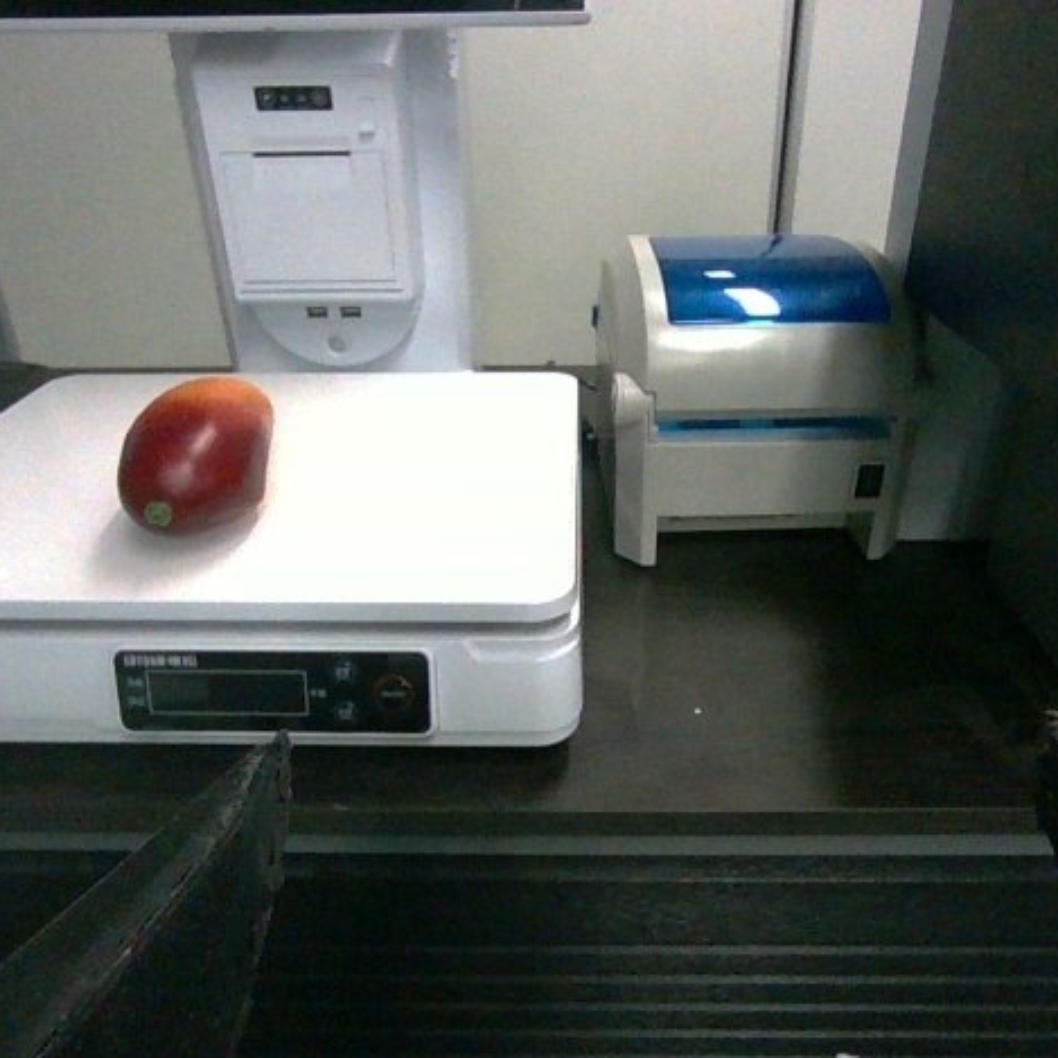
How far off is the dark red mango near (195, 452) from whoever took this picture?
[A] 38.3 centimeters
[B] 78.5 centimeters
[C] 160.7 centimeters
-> [A] 38.3 centimeters
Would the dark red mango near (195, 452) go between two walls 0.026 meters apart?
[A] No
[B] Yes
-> [A] No
